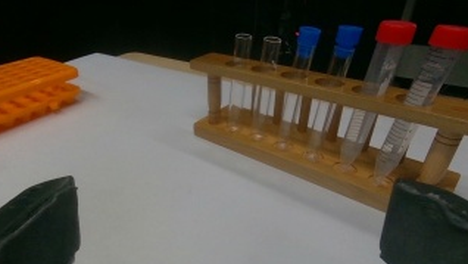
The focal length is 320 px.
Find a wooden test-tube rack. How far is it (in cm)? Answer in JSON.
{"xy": [462, 117], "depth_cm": 19.6}
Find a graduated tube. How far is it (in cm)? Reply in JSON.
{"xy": [451, 39], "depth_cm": 18.8}
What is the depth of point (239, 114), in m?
0.34
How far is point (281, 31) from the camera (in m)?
1.97
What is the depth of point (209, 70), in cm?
30.8
